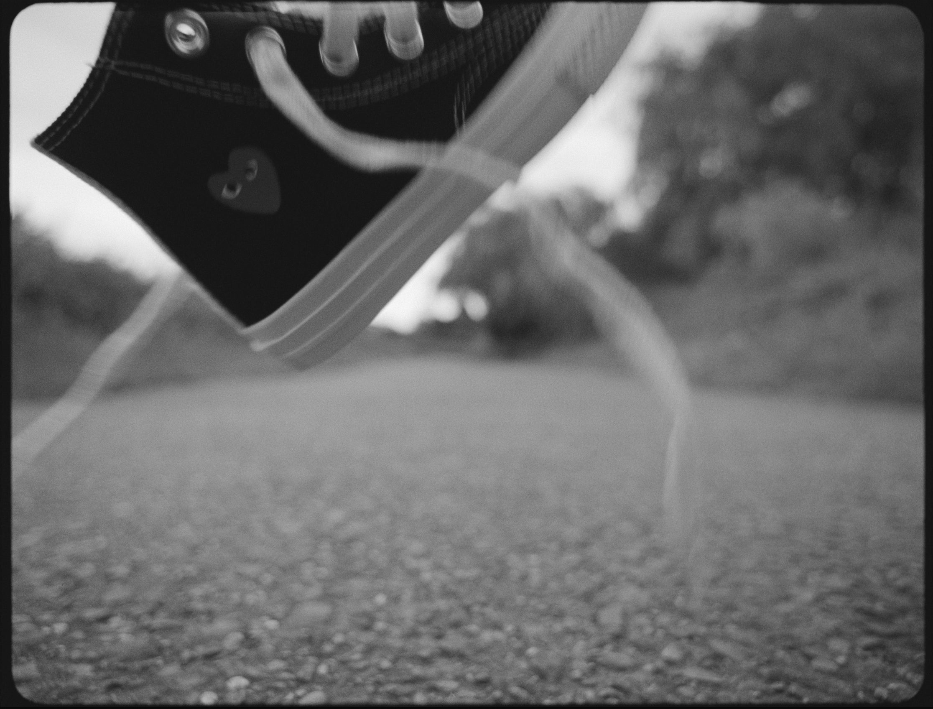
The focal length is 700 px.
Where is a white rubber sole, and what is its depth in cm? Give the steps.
Position in the image: (447, 190)
Edges: (282, 358), (626, 6)
Span in the image = √((626 − 282)² + (358 − 6)²) = 492 px
Real span ≈ 15.5 cm
Depth = focal length × real span / span in the image = 700 × 15.5 / 492 = 22.1 cm
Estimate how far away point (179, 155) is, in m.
0.232
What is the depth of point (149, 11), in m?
0.225
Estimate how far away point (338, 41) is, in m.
0.233
